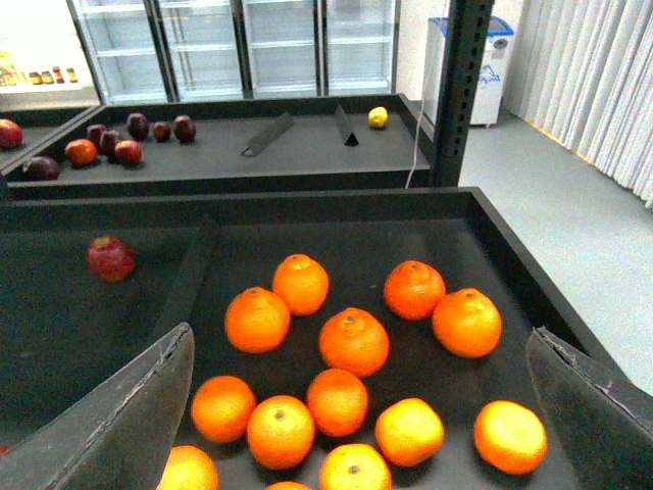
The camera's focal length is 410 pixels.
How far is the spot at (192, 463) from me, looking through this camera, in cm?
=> about 41.2 cm
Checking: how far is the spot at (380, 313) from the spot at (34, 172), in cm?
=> about 104.9 cm
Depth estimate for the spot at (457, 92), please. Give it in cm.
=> about 82.4 cm
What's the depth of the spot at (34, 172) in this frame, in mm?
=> about 1114 mm
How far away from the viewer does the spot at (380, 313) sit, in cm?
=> about 68.0 cm
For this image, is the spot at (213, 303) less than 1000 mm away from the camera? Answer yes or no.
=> yes
